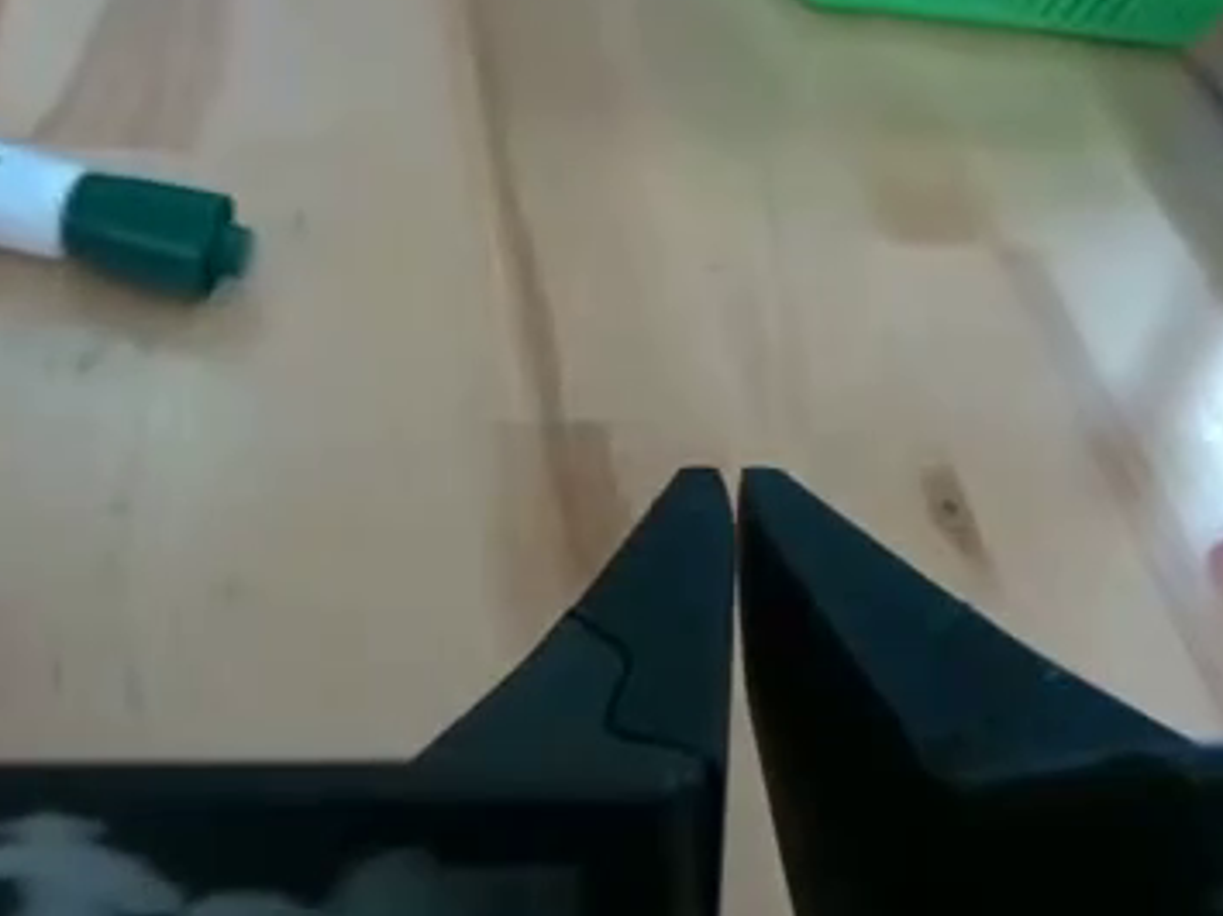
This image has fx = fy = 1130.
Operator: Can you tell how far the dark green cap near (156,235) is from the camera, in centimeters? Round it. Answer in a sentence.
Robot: Looking through the camera, the dark green cap near (156,235) is about 18 centimeters away.
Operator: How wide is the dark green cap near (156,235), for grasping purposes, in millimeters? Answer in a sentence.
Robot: To grasp the dark green cap near (156,235), the gripper must open about 17 millimeters.
